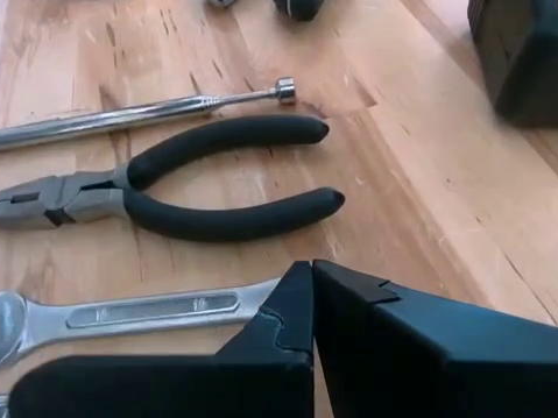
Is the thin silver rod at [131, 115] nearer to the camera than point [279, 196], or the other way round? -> point [279, 196]
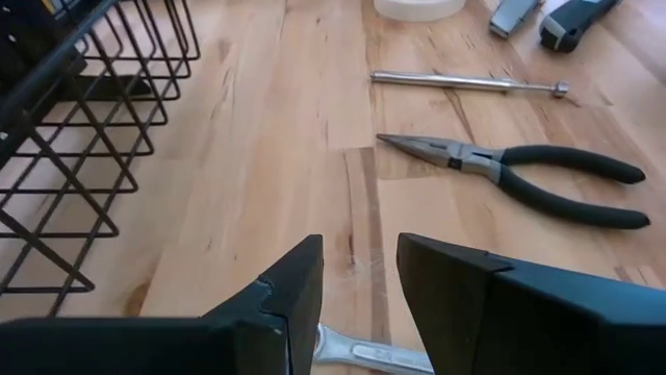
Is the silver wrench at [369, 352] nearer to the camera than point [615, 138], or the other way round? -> silver wrench at [369, 352]
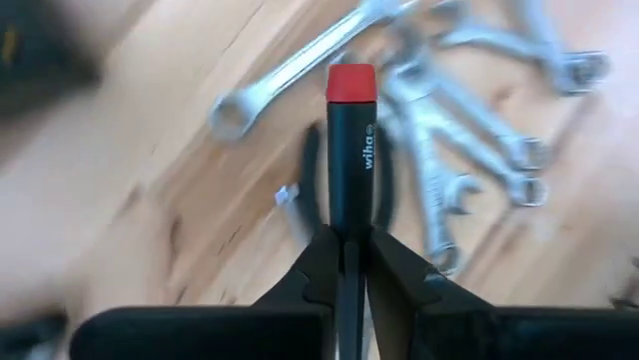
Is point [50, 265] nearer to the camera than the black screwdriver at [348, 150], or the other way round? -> black screwdriver at [348, 150]
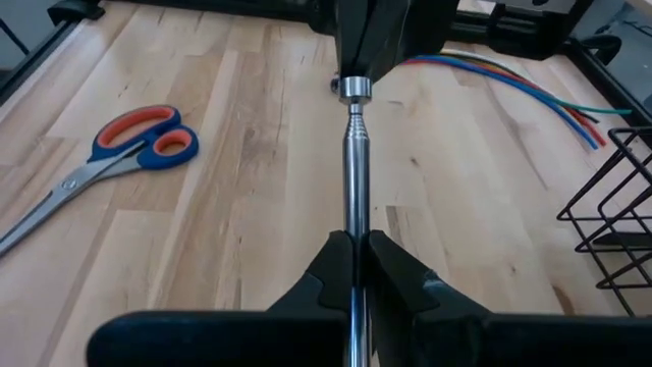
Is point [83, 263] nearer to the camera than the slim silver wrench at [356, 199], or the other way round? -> slim silver wrench at [356, 199]
